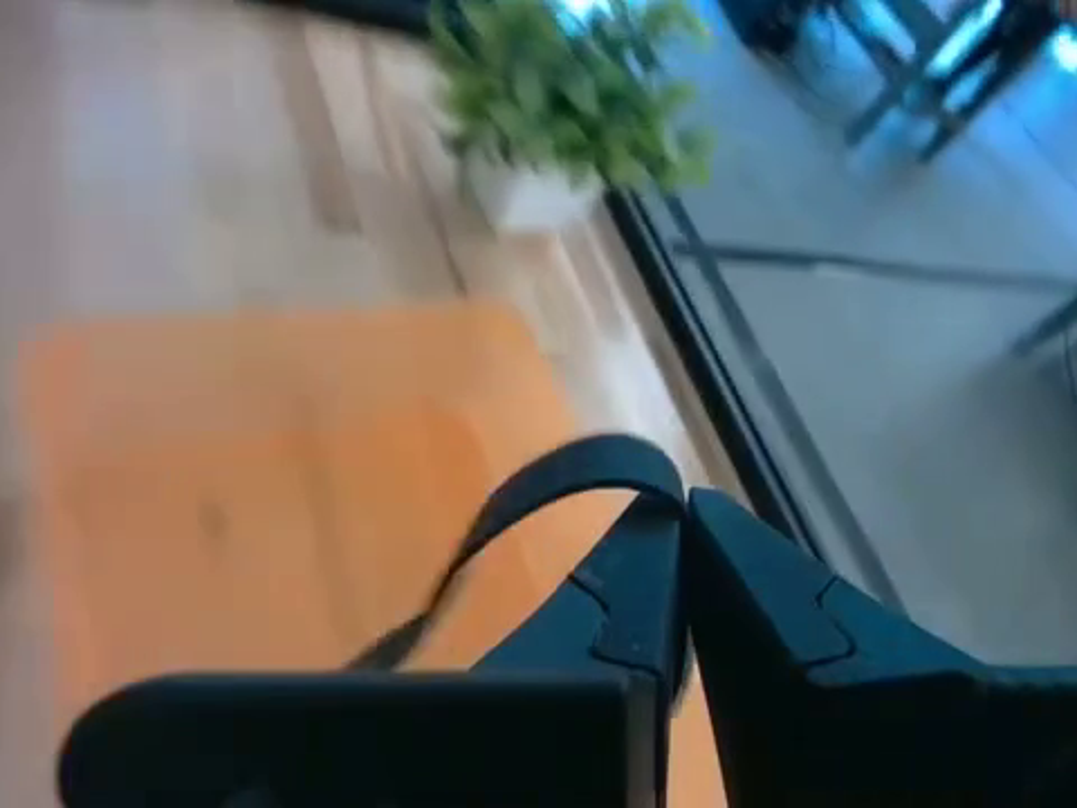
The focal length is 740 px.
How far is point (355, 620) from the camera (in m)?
0.291
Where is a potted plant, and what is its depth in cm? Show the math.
Pixel: (566, 102)
Edges: (448, 118), (681, 109)
Size in pixels = √((681 - 448)² + (118 - 109)²) = 233 px
Physical size ≈ 12.6 cm
Distance = focal length · physical size / size in pixels = 740 · 12.6 / 233 = 40.0 cm
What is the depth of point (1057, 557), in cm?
216.6
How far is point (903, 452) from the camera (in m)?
2.115
